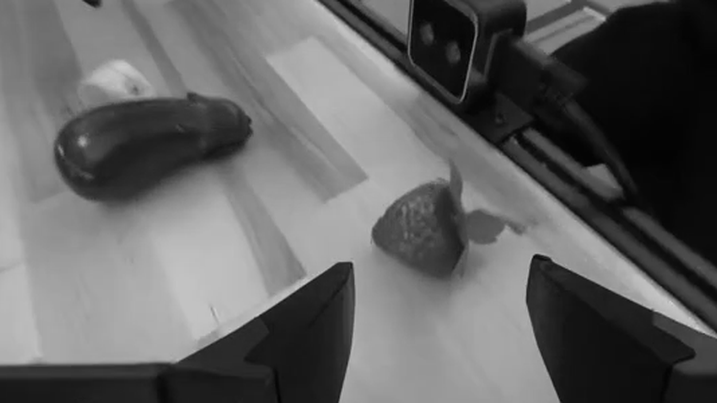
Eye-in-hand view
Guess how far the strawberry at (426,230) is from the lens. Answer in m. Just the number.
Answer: 0.148
